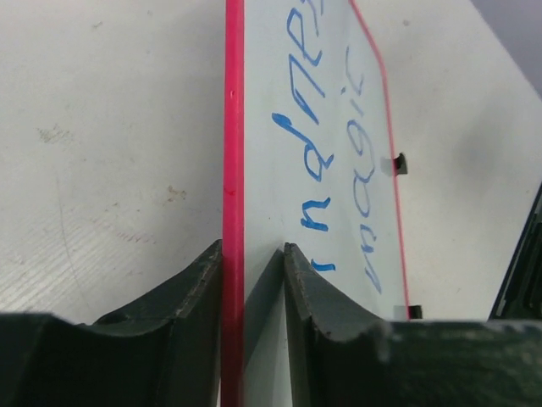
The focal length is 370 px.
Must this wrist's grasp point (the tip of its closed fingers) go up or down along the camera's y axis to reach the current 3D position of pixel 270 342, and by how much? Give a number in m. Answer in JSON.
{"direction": "down", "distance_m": 0.034}

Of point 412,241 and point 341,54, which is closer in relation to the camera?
point 341,54

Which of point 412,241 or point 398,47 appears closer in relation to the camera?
point 412,241

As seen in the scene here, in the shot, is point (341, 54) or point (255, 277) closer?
point (255, 277)

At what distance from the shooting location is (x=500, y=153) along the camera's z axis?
0.53 meters

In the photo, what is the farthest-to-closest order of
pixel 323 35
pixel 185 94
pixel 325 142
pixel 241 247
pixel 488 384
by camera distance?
pixel 185 94 > pixel 323 35 > pixel 325 142 > pixel 241 247 > pixel 488 384

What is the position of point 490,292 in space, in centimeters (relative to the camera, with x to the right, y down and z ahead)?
(27.0, 10.9, 44.6)

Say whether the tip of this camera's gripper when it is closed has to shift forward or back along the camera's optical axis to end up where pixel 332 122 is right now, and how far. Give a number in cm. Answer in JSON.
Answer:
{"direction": "forward", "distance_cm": 8.5}

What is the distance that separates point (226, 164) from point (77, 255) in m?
0.17

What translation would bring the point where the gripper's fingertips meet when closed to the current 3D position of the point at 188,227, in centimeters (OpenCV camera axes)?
(-6.0, 0.1, 14.4)

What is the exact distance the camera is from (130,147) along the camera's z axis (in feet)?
0.94

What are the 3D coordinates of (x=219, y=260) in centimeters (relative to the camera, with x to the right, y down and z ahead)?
(-1.7, 1.9, 12.0)

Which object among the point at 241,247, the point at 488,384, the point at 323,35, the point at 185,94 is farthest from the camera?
the point at 185,94

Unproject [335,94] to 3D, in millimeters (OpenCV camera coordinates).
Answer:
(43, -73, 246)

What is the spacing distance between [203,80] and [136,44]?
0.204 feet

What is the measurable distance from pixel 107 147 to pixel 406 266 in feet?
1.03

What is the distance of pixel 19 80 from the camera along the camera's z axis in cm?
26.3

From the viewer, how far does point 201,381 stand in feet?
0.30

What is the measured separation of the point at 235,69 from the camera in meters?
0.14

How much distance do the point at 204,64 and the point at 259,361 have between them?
0.921 ft

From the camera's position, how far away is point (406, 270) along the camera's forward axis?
1.279 feet

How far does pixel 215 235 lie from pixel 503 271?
38.5 cm

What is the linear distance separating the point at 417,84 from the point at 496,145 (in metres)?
0.16

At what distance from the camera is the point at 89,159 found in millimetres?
272

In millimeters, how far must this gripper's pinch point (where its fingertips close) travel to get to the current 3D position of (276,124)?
58

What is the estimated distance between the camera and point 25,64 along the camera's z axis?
0.876 ft

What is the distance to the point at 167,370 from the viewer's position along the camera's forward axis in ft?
0.20
